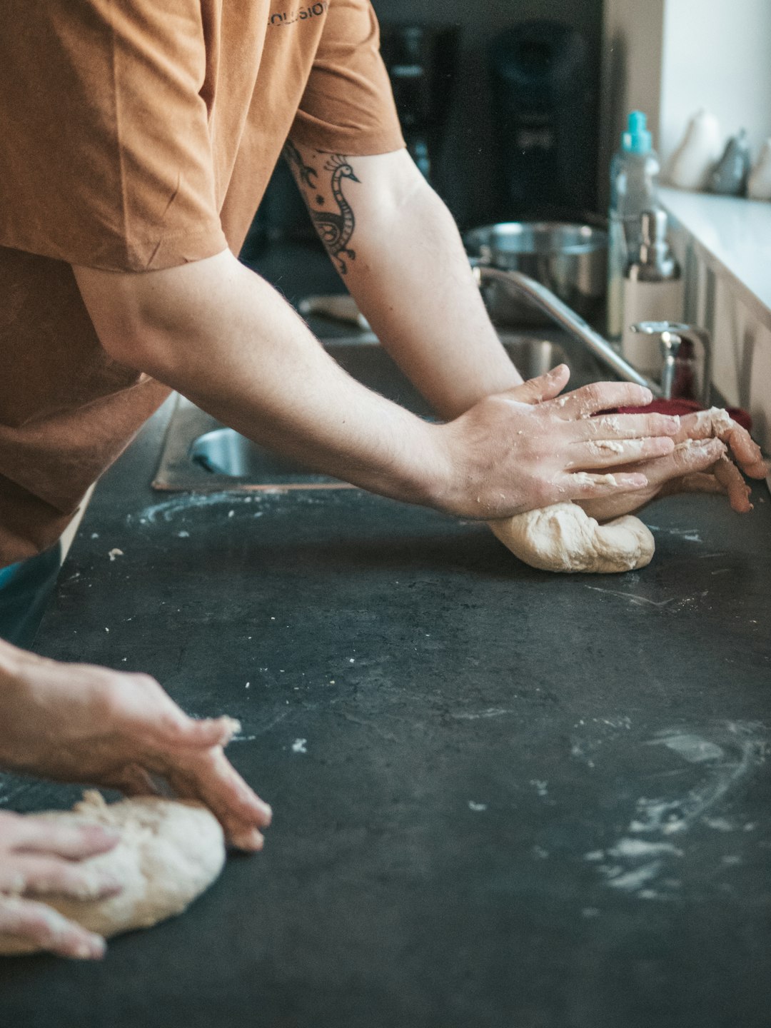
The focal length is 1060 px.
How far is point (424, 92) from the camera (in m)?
2.229
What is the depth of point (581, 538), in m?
1.127
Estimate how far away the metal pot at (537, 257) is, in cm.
207.6
